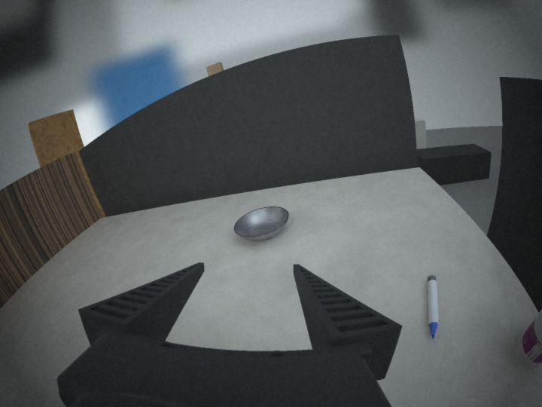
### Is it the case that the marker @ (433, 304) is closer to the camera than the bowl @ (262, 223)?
yes

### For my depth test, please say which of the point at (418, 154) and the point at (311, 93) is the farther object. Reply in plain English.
For the point at (418, 154) versus the point at (311, 93), the deeper object is the point at (418, 154).

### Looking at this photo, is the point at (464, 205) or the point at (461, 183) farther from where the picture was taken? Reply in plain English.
Seen from the camera, of the point at (464, 205) and the point at (461, 183) the further one is the point at (461, 183).

